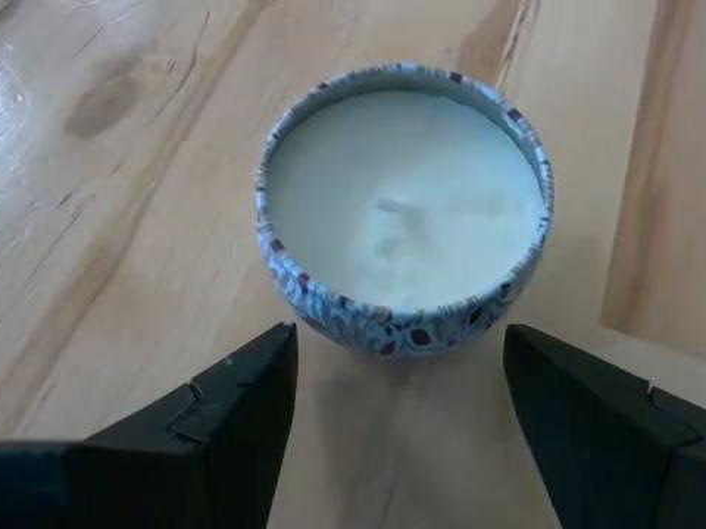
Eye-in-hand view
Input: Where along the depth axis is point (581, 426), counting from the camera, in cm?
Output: Its depth is about 7.4 cm.
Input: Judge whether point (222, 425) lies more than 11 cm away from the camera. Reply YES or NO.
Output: NO.
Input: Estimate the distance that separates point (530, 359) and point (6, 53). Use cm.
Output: ~18.7 cm
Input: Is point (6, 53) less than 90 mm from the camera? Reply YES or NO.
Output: NO.
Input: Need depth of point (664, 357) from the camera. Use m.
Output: I'd estimate 0.118 m.
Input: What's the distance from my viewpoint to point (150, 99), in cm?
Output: Estimated at 15.1 cm.
